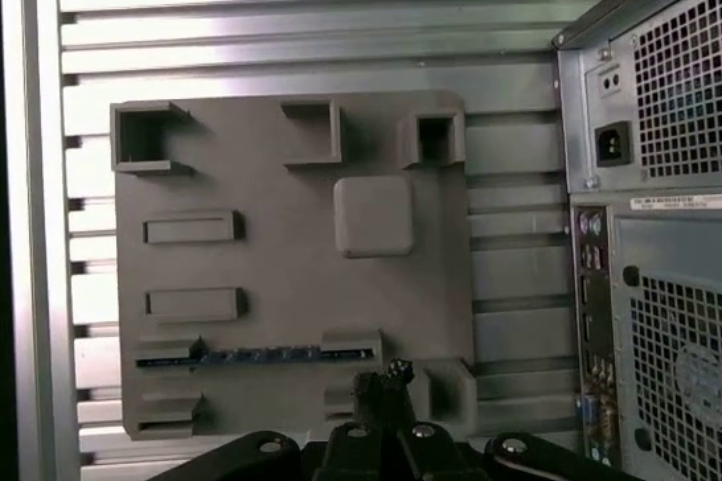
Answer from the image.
which is deeper the slatted metal table at pixel (324, 25) or the computer case at pixel (667, 262)
Options: the computer case | the slatted metal table

the slatted metal table

Do you know how wide the grey fixture at pixel (283, 262) is?
Options: 0.22 m | 0.11 m

0.22 m

Give the depth of the grey fixture at pixel (283, 262) relative to the camera.
Options: 0.68 m | 1.42 m | 0.32 m

0.32 m

